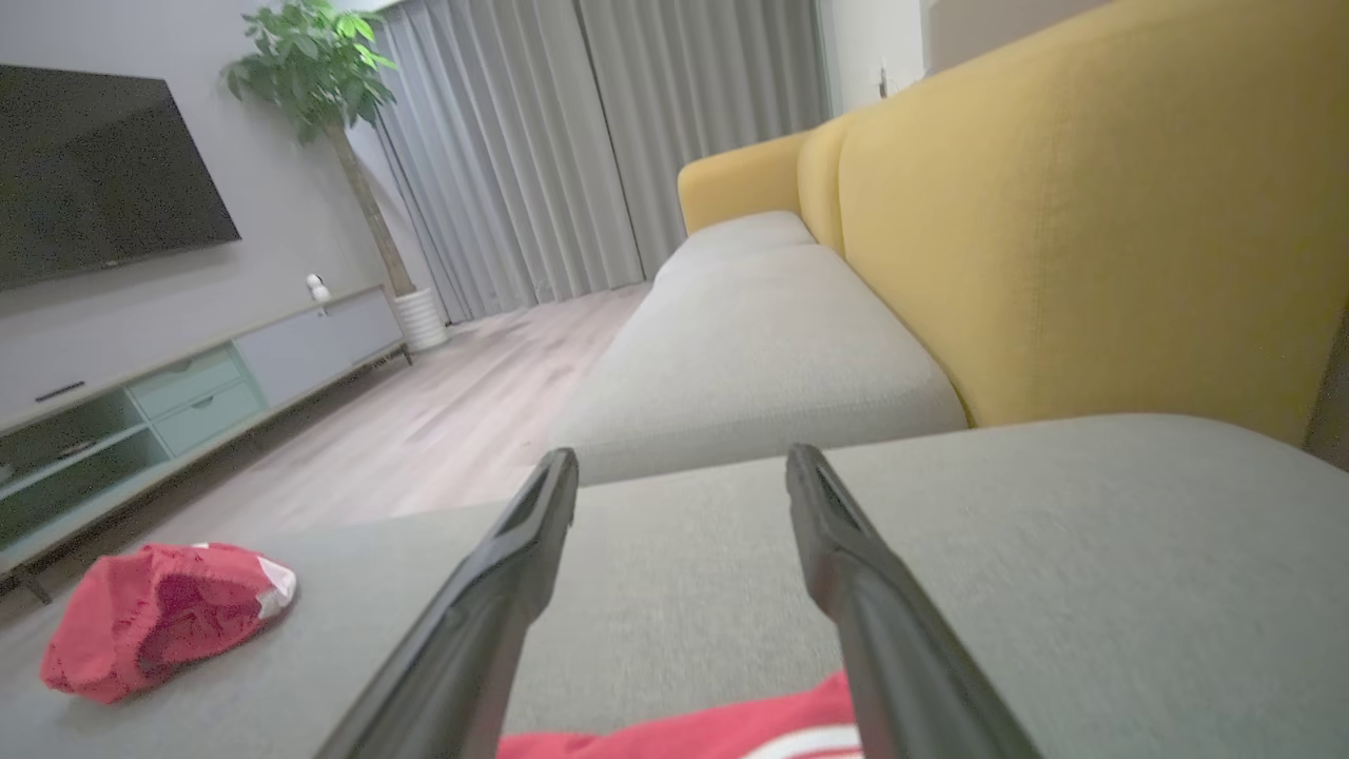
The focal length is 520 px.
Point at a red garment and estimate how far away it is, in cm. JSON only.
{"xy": [171, 602], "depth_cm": 37.7}
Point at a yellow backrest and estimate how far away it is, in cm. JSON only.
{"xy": [1093, 186], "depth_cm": 43.4}
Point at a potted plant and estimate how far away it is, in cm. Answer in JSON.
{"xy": [311, 70], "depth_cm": 269.0}
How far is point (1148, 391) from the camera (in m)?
0.492
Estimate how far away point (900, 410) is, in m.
0.618
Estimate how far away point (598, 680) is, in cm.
28.6
